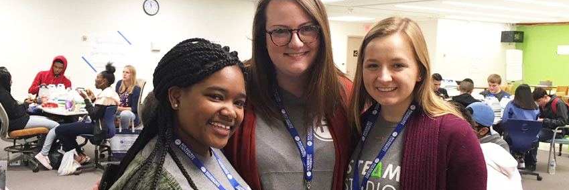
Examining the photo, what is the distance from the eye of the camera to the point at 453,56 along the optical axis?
14.9 meters

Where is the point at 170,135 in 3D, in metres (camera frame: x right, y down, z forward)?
(-0.25, 0.09, 1.05)

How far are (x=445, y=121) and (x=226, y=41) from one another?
31.3 ft

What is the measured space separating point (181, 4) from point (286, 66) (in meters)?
8.99

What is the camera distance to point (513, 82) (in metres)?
17.2

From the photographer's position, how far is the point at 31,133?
5.74 metres

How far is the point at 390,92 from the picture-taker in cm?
137

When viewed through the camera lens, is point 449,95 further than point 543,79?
No

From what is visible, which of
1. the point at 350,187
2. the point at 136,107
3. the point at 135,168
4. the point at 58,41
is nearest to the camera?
the point at 135,168

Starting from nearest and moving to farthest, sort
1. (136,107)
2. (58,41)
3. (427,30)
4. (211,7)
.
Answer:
(136,107) → (58,41) → (211,7) → (427,30)

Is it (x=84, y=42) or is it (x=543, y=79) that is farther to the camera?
(x=543, y=79)

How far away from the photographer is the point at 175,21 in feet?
32.7

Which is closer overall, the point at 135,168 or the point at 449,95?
the point at 135,168

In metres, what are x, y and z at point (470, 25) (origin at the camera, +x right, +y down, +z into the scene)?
(5.97, -2.23, 15.40)

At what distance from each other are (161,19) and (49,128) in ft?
14.4

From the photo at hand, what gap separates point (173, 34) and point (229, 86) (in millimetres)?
9235

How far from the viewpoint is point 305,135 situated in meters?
1.46

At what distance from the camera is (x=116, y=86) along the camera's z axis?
757cm

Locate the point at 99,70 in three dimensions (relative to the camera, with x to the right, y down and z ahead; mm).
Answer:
(-3545, -475, 9122)

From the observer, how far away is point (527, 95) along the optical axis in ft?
20.6

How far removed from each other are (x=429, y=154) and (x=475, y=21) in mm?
15497

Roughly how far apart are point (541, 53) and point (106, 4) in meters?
14.6

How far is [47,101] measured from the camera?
6.31m
